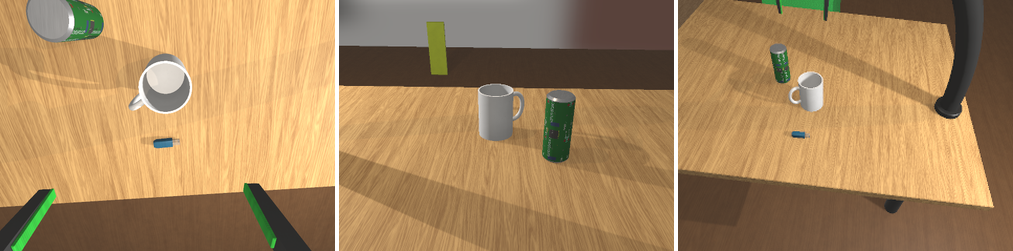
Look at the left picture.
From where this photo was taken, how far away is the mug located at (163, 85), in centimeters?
40.0
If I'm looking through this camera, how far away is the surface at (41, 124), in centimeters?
43.5
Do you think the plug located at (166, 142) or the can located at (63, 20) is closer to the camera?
can
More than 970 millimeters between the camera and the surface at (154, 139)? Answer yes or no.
no
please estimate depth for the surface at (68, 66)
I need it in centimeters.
38.9
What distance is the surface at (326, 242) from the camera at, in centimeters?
195.1
